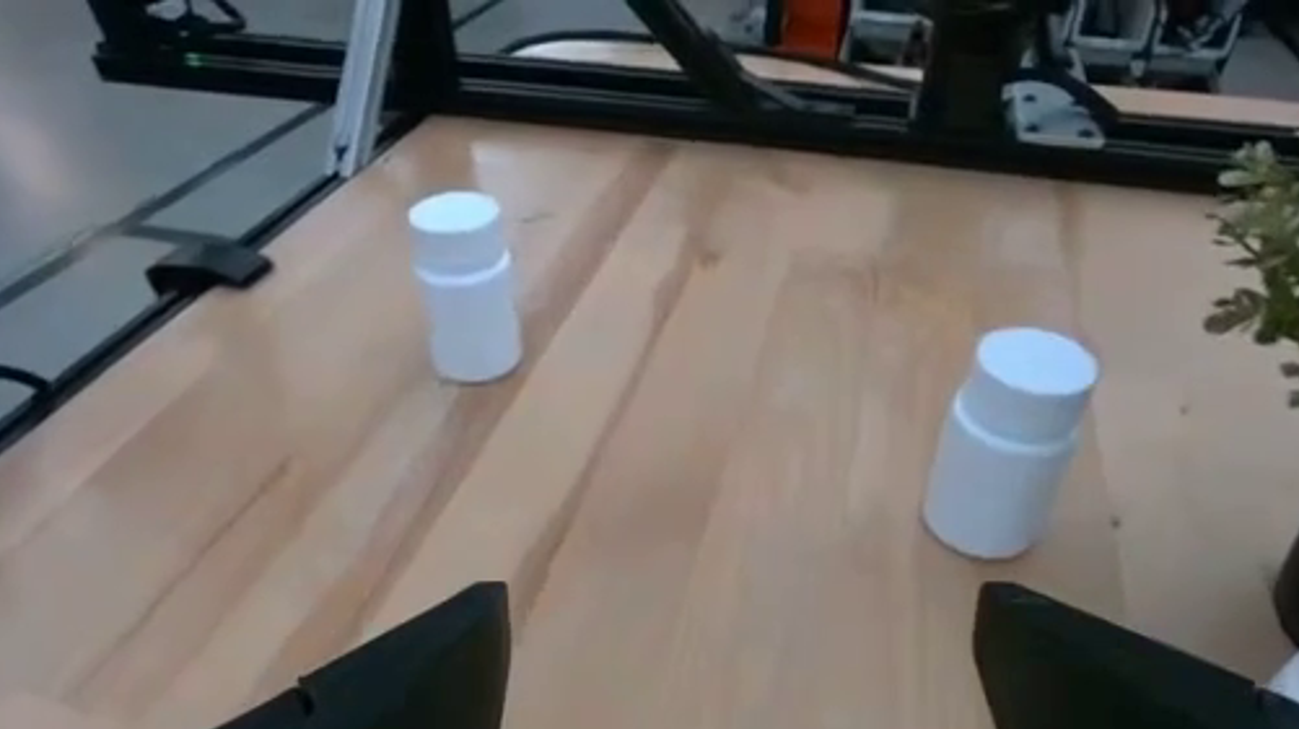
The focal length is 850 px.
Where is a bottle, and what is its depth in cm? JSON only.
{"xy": [1009, 444], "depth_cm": 25.6}
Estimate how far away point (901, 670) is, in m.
0.256
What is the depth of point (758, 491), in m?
0.313
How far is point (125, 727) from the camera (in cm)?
24.3
